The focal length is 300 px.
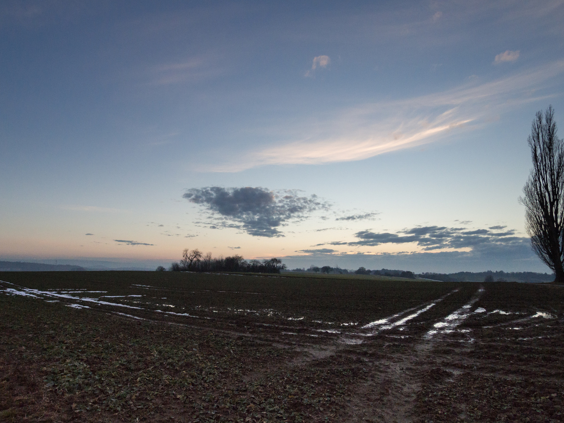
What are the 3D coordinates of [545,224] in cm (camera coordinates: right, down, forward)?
(3938, 206, 4602)

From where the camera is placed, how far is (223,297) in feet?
95.7

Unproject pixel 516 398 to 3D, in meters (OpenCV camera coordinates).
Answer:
(5.56, 4.46, 7.24)

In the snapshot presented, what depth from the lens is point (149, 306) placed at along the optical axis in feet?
74.5

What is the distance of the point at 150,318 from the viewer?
1770cm

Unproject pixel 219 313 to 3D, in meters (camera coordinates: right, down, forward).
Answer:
(-4.10, 6.78, 19.52)

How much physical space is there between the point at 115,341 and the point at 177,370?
4.64m

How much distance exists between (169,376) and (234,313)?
11.4 m

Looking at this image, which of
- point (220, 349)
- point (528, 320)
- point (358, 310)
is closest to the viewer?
point (220, 349)

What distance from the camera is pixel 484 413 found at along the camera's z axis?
6.60 m

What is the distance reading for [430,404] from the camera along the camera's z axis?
7.02m

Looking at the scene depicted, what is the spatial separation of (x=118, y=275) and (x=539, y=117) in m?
85.6

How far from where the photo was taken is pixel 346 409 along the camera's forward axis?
6760 millimetres

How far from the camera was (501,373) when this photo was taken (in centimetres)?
891

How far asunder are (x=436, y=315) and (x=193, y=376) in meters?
17.0

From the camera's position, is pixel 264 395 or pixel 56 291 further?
pixel 56 291

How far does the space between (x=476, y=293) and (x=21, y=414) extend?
3930 cm

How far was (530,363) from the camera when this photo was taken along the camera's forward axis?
31.8 feet

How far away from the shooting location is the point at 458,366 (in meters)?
9.63

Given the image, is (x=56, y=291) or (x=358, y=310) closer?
(x=358, y=310)

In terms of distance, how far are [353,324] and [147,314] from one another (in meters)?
12.9

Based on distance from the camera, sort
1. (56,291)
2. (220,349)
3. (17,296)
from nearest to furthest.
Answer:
(220,349)
(17,296)
(56,291)

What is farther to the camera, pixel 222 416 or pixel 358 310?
pixel 358 310
